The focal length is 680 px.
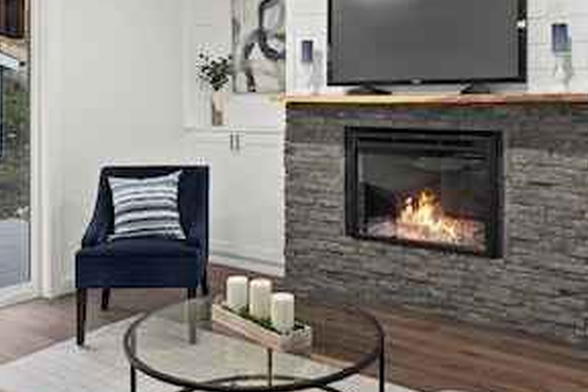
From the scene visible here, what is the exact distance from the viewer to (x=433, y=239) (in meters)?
4.13

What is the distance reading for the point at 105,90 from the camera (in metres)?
4.69

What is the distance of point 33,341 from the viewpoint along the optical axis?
3710mm

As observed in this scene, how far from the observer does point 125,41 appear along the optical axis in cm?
480

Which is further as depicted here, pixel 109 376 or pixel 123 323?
pixel 123 323

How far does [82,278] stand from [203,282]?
2.27ft

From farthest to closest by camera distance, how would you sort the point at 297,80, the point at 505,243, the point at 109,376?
the point at 297,80 > the point at 505,243 > the point at 109,376

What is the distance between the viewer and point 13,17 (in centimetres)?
420

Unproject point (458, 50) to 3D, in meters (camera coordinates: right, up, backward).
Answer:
(0.94, 0.84, -3.84)

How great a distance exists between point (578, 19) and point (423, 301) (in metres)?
1.81

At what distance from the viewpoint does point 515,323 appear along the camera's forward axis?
3.85 meters

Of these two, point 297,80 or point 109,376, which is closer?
point 109,376

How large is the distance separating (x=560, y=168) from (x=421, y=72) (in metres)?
0.94

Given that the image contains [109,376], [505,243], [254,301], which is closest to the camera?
[254,301]

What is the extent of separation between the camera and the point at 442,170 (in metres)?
4.07

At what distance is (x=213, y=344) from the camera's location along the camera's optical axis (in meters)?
2.57

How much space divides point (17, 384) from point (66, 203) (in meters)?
1.60

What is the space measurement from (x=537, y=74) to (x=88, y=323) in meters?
2.85

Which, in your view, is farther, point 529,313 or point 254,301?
point 529,313

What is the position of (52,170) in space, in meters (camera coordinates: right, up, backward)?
(-1.57, 0.17, -4.40)

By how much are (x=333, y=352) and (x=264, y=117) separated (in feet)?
10.00

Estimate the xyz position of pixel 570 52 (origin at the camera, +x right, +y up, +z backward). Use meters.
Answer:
(1.45, 0.76, -3.54)

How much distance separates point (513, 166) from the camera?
3.75 metres
